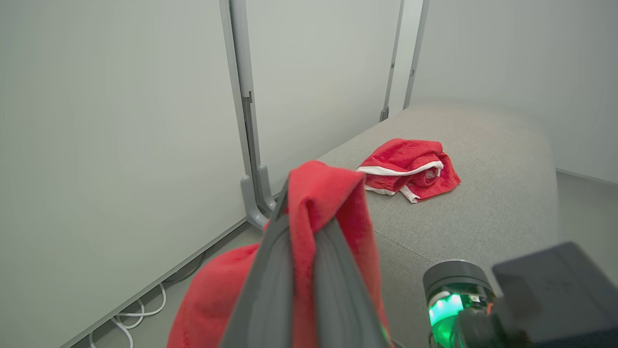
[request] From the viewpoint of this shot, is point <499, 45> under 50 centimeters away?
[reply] nope
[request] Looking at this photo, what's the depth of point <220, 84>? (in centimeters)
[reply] around 60.9 centimeters
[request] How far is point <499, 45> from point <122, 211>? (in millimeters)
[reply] around 1511 millimeters
